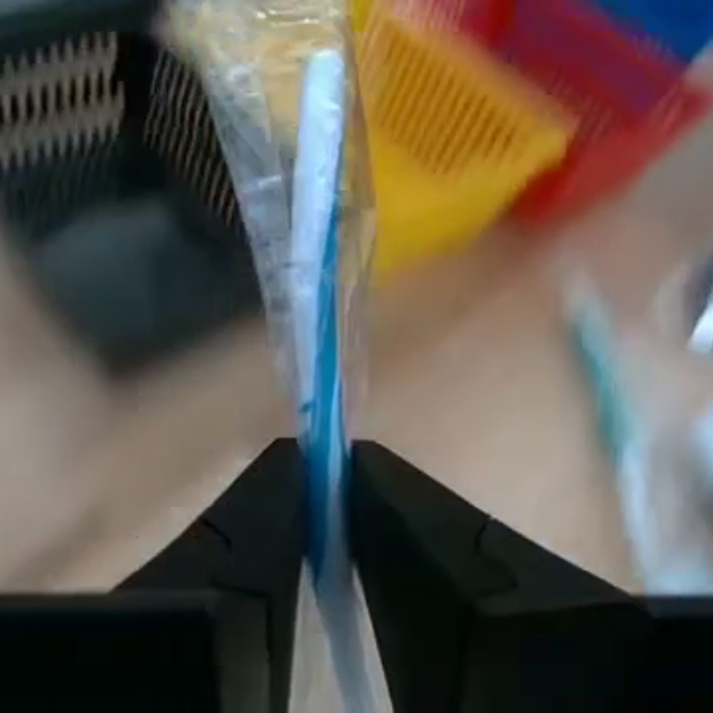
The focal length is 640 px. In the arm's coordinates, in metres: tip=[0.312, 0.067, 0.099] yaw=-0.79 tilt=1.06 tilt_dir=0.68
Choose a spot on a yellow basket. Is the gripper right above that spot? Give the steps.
Yellow basket: at (466, 127)
Where the gripper would land: (241, 653)
Gap right in the image ≈ 0.092 m
Gap up in the image ≈ 0.223 m
Image right, in the arm's axes = (cos(yaw), sin(yaw)) = (cos(-0.79), sin(-0.79)) = (0.704, -0.710)
Image up, in the arm's axes = (-sin(yaw), cos(yaw)) = (0.710, 0.704)
Move = gap right × image right + gap up × image up = 0.092 × (0.704, -0.710) + 0.223 × (0.710, 0.704) = (0.223, 0.092) m
Goal = tip + move = (0.312, 0.067) + (0.223, 0.092) = (0.535, 0.159) m
Distance to move = √(0.223² + 0.092²) = 0.241 m
Lined up (within 0.02 m)? 0.241 ≥ 0.02, so no
